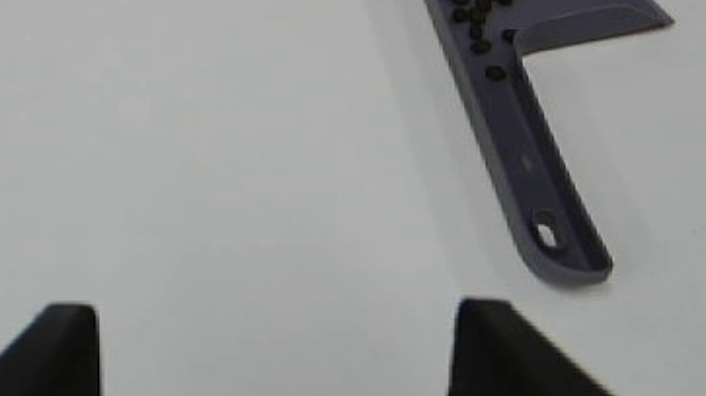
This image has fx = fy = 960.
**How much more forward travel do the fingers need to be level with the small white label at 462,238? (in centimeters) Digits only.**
Not found

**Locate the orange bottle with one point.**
Not in this picture

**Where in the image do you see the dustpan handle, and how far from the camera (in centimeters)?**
549,207, 42.8 cm

